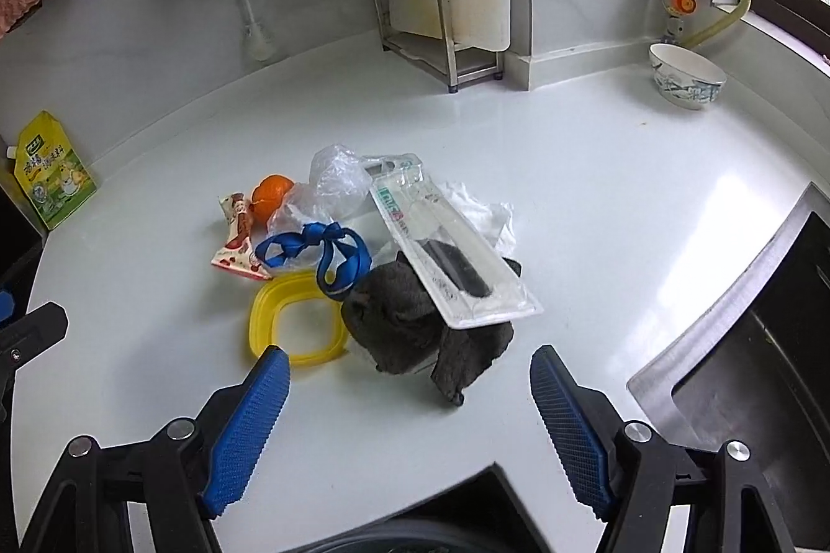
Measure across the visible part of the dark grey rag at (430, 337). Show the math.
True span ≈ 9.3 cm
Edges: (354, 288), (483, 372)
Span in pixels = sqrt((483 - 354)^2 + (372 - 288)^2) = 154 px
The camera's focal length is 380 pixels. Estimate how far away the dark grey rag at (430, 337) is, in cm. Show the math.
Distance = focal length * true span / span in pixels = 380 * 9.3 / 154 = 22.9 cm
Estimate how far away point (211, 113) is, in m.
0.509
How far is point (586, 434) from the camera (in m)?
0.073
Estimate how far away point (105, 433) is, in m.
0.218
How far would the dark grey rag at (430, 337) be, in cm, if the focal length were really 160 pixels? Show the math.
Distance = focal length * true span / span in pixels = 160 * 9.3 / 154 = 9.7 cm
